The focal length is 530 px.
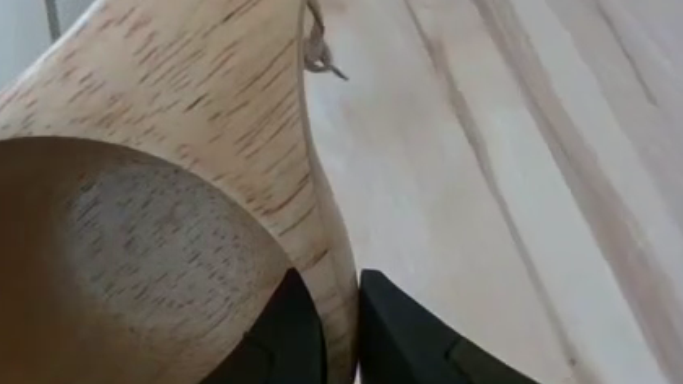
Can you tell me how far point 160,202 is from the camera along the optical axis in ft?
0.36

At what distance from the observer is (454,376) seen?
0.213 ft

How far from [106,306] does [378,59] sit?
1.210ft

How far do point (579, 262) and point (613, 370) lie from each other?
0.07 meters

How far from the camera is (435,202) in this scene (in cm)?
40.2

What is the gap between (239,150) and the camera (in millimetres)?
80

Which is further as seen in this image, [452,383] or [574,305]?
[574,305]

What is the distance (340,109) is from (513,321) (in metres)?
0.21

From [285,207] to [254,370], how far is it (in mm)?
27

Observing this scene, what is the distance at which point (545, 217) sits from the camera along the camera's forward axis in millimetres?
377

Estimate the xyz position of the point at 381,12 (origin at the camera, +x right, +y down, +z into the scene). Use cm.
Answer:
(3.3, -15.3, 45.9)

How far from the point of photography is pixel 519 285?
370mm

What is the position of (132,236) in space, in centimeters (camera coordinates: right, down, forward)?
(-4.6, 1.0, 11.2)

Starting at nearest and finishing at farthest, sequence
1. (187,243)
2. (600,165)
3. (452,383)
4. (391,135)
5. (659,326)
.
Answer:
1. (452,383)
2. (187,243)
3. (659,326)
4. (600,165)
5. (391,135)

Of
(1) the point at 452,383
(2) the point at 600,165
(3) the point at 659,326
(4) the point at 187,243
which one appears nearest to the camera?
(1) the point at 452,383

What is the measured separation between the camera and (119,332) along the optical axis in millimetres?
118

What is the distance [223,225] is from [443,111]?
331 mm

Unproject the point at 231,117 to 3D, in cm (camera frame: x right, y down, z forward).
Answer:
(-1.7, -1.1, 8.0)

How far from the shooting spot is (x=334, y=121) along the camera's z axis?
445mm

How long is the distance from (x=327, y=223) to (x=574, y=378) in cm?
32.1

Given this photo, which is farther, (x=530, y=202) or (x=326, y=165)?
(x=326, y=165)

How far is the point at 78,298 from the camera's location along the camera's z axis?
114 mm

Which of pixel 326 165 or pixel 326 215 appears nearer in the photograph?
pixel 326 215
